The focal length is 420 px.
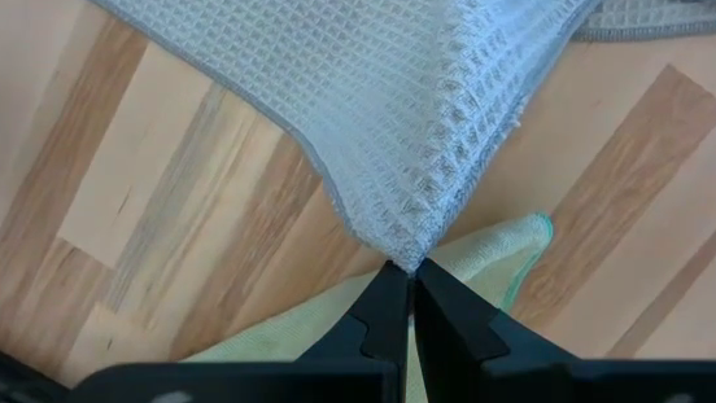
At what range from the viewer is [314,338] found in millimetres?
261

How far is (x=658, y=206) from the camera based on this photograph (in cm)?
25.1

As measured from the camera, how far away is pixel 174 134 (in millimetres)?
265

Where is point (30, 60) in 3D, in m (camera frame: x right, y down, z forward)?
(-0.201, -0.087, 0.261)

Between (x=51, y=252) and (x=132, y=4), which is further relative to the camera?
(x=51, y=252)

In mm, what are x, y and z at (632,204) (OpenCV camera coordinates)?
(169, 2, 252)

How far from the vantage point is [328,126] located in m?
0.237

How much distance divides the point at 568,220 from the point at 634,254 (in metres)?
0.048

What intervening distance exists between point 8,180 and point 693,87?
1.408 feet

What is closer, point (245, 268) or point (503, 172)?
point (503, 172)

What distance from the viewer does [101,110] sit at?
0.265 meters

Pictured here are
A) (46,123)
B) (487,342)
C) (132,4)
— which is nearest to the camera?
(487,342)

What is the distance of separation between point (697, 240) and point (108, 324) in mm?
394

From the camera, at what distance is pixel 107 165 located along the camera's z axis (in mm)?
272

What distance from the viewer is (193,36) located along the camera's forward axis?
248mm

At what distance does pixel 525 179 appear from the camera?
0.254m

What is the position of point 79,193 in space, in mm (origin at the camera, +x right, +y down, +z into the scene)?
(-182, -5, 278)

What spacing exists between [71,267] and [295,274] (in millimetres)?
155

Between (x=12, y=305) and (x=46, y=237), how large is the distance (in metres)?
0.061

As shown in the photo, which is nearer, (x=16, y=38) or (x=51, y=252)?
(x=16, y=38)

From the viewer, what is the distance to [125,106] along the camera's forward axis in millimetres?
263

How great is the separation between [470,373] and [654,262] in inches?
10.28

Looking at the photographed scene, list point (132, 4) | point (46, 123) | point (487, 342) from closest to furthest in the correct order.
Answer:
point (487, 342) → point (132, 4) → point (46, 123)
